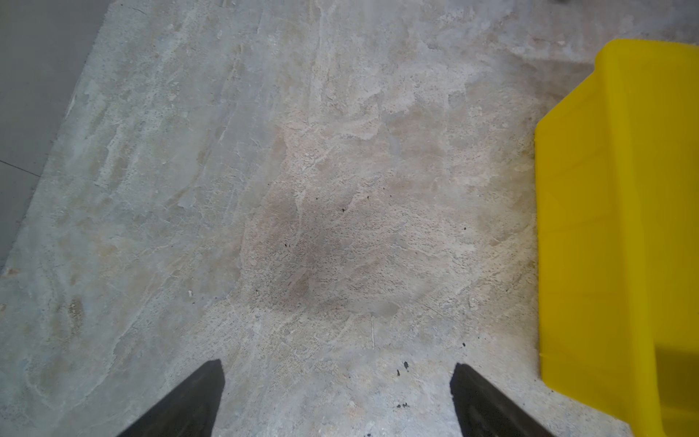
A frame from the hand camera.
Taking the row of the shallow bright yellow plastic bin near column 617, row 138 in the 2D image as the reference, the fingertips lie below it.
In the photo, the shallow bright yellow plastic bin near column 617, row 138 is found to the right of the gripper.
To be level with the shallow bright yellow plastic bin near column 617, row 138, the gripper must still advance 3.9 in.
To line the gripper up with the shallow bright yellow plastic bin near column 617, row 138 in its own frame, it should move 7.0 in right and 2.5 in up.
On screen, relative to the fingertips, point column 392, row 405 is lower.
